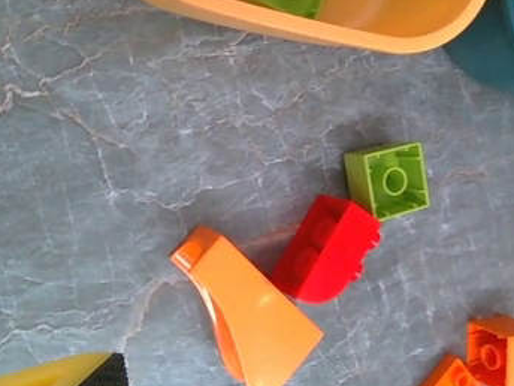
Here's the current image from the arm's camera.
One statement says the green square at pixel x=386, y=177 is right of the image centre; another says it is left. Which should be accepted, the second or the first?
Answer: the first
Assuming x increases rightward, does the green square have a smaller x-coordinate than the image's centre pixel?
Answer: no
